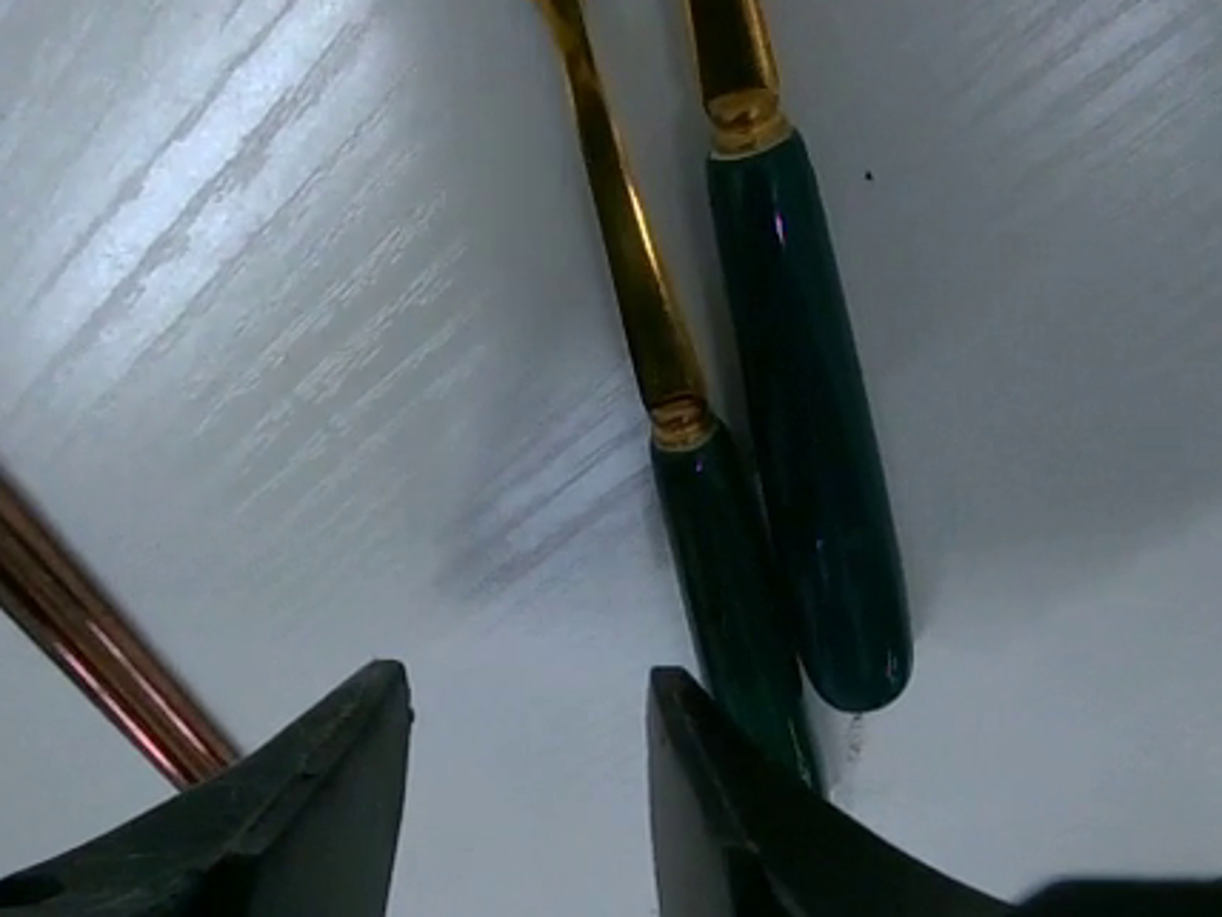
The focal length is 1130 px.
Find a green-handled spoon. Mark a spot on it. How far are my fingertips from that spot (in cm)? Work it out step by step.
Where the fingertips would meet: pixel (523, 687), depth: about 14.9 cm
Green-handled spoon: pixel (806, 392), depth: about 12.7 cm
Ahead = object depth - fingertip depth = 12.7 - 14.9 = -2.2 cm
Right of the fingertips: about 3.3 cm
Down from the fingertips: about -3.6 cm
Straight-line distance = sqrt(ahead^2 + right^2 + down^2) = sqrt((-2.2)^2 + 3.3^2 + (-3.6)^2) = 5.4 cm
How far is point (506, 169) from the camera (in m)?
0.123
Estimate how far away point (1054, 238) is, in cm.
12.5
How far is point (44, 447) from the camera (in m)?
0.149
